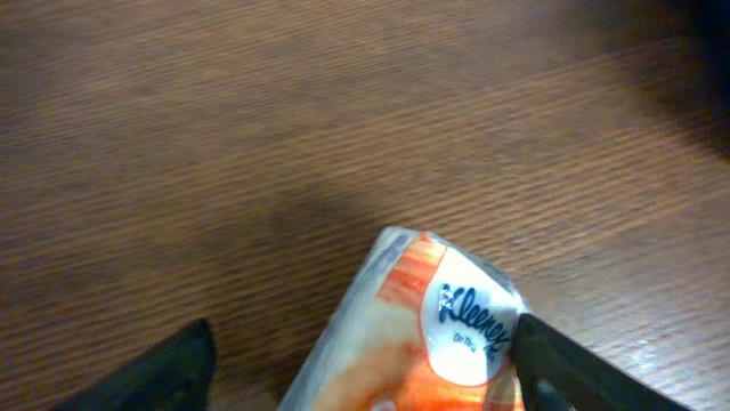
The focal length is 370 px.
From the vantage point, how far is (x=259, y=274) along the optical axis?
114 mm

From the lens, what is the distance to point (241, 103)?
122 mm

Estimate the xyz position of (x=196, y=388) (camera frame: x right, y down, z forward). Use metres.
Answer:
(-0.039, 0.042, 0.086)

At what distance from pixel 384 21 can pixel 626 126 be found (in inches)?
3.71

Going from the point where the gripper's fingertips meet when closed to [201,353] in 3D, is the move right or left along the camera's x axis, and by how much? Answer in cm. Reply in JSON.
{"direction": "left", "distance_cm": 3.8}

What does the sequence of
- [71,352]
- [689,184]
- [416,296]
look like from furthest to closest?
[689,184]
[71,352]
[416,296]

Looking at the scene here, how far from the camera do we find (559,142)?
12.9cm

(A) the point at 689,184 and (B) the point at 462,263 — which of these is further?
(A) the point at 689,184

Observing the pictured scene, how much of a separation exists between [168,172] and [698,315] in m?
0.18

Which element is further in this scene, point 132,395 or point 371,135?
point 371,135

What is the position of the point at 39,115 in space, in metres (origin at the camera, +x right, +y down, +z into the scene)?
(-0.103, -0.029, 0.116)

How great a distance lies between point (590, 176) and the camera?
127 mm

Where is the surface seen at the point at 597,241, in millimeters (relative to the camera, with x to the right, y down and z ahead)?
(78, 12, 124)

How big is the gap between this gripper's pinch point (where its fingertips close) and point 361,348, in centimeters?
1.5

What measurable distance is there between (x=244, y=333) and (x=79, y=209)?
6.4cm

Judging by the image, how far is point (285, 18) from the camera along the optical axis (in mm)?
128

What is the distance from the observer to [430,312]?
0.08 meters

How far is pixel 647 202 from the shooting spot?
0.13m

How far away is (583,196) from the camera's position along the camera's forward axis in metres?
0.13

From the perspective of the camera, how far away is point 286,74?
124mm

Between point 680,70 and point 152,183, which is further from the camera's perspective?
point 680,70

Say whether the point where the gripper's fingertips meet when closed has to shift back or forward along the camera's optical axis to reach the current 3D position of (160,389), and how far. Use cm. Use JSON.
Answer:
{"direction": "back", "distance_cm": 2.4}

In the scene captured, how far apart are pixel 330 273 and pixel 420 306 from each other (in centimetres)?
4.0

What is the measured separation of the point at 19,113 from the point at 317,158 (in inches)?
3.71

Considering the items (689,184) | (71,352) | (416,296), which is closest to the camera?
(416,296)

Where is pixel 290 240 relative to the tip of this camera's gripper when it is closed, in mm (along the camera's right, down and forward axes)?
(-23, -23, 21)

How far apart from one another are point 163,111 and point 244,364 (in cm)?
8.4
